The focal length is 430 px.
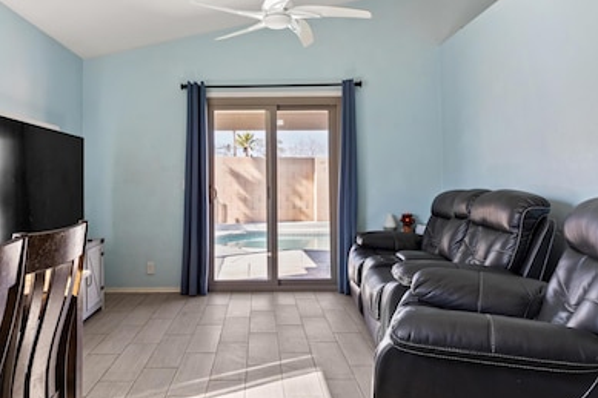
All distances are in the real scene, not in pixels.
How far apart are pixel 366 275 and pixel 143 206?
8.67 feet

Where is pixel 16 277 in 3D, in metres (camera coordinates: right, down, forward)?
(-0.68, 0.19, 0.96)

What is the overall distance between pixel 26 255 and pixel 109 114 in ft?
12.7

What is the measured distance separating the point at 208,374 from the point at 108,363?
2.30ft

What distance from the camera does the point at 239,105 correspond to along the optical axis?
467 cm

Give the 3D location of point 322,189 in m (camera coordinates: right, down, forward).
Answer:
(0.24, -0.10, 4.84)

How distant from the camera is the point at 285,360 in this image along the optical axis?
9.25 feet

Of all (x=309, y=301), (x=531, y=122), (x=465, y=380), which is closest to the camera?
(x=465, y=380)

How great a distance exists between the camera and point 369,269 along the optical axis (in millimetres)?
3199

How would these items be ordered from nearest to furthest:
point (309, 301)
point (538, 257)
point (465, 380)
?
point (465, 380) → point (538, 257) → point (309, 301)

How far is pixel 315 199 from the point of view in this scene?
15.9 feet

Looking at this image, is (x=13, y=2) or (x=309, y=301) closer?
(x=13, y=2)

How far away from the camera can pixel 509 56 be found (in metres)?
3.54

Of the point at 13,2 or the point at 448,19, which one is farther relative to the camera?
the point at 448,19

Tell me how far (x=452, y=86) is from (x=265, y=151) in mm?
2024

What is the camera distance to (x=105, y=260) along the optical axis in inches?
177

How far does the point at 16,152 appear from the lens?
8.72ft

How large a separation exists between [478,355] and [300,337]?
77.6 inches

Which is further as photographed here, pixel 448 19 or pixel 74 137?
pixel 448 19

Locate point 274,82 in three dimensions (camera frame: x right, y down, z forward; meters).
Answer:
(-0.29, -1.26, 4.61)

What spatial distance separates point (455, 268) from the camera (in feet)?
8.01

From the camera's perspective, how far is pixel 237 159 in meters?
4.71

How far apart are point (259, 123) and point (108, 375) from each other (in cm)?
302
